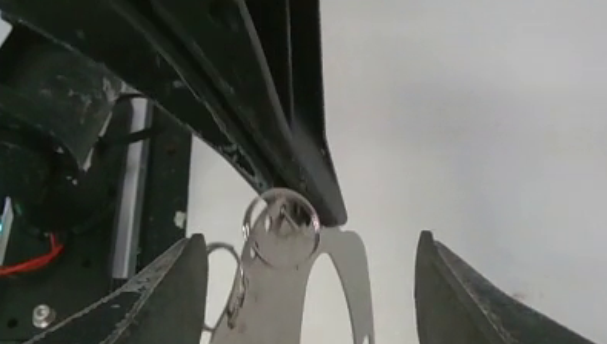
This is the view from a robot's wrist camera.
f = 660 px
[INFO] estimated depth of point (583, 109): 534 mm.
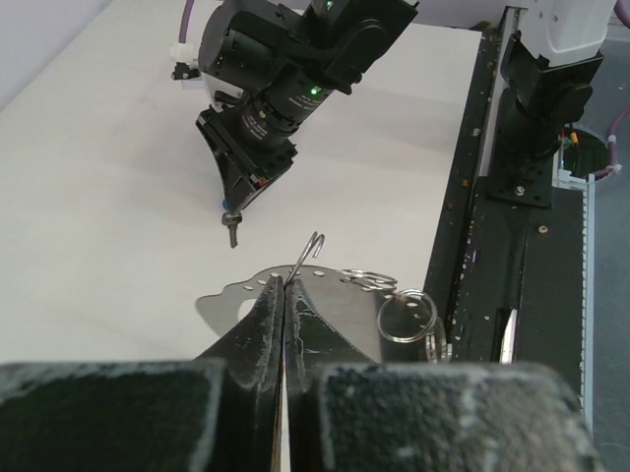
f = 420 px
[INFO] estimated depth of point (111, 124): 625 mm.
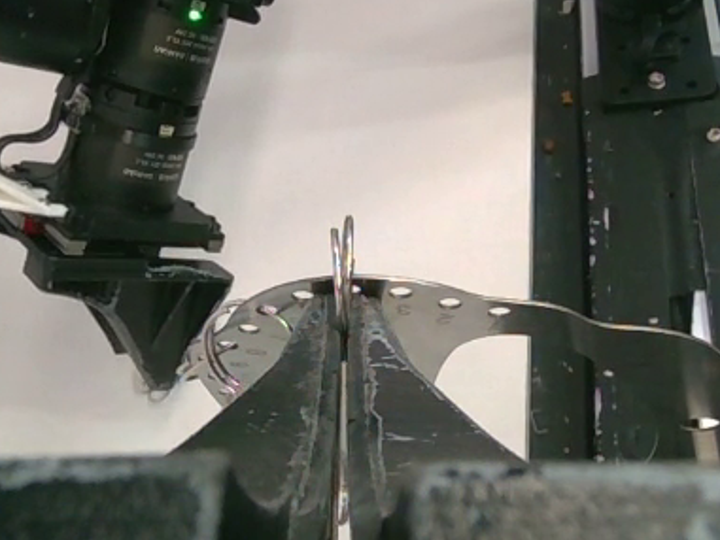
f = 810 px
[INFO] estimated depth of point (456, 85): 574 mm.
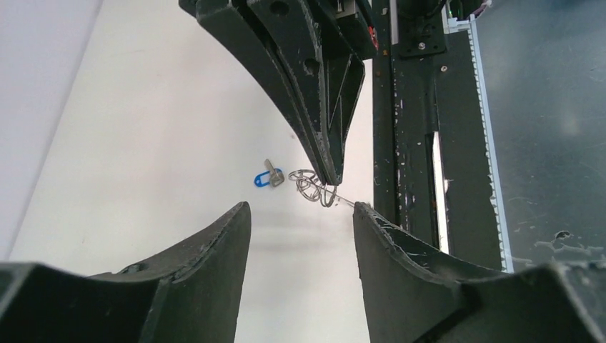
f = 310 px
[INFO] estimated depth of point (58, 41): 715 mm.
